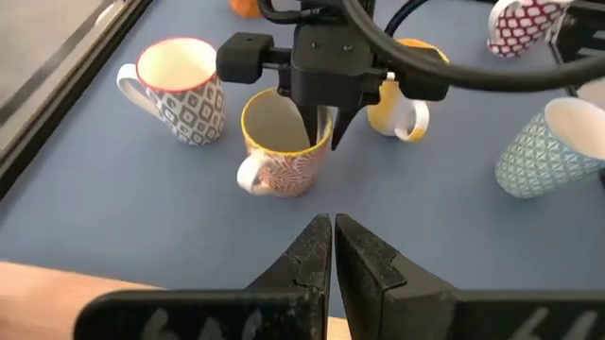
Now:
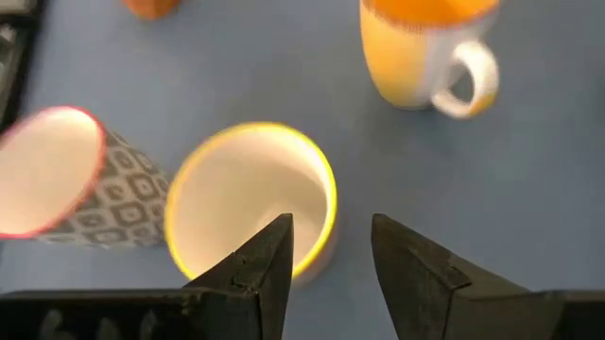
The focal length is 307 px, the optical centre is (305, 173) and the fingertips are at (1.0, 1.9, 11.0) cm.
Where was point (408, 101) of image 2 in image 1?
[384, 130]
